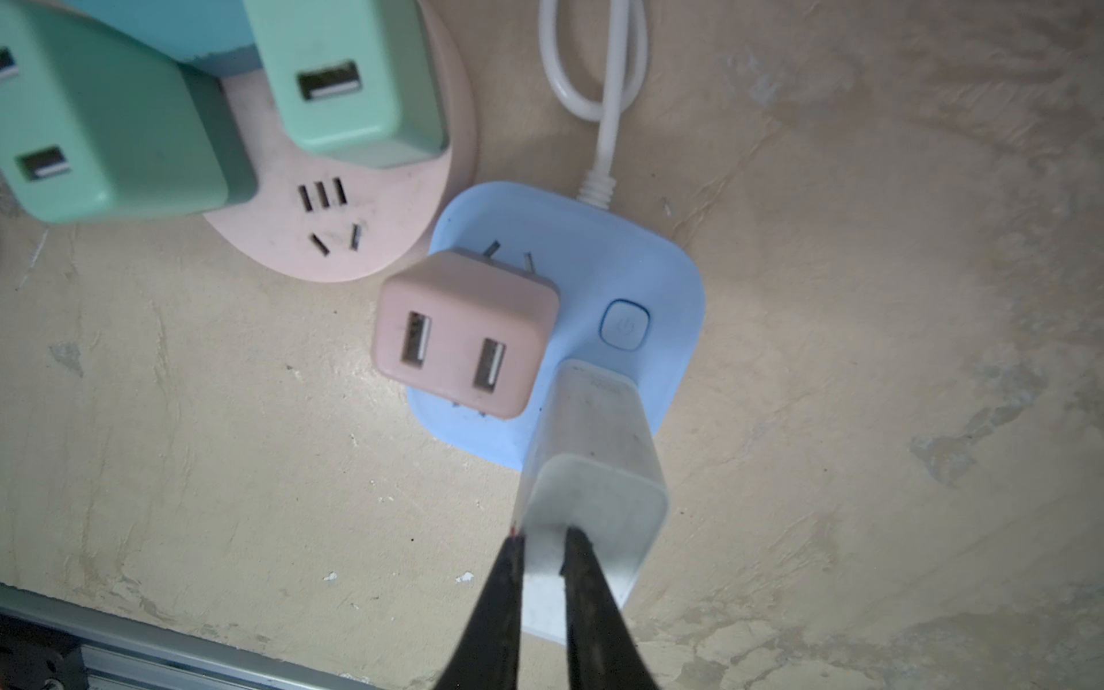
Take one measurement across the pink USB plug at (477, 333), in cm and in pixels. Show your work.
Actual size: about 3.9 cm
Edges: (379, 299), (543, 356)
Size in the image = sqrt((543 - 379)^2 + (356 - 299)^2) = 174 px
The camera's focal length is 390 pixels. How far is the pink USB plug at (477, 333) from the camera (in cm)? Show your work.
Distance from the camera = focal length * actual size / size in the image = 390 * 3.9 / 174 = 8.7 cm
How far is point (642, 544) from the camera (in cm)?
9.2
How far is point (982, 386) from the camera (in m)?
0.161
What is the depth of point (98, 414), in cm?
20.2
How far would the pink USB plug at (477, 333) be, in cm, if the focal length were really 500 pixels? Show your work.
Distance from the camera = focal length * actual size / size in the image = 500 * 3.9 / 174 = 11.2 cm
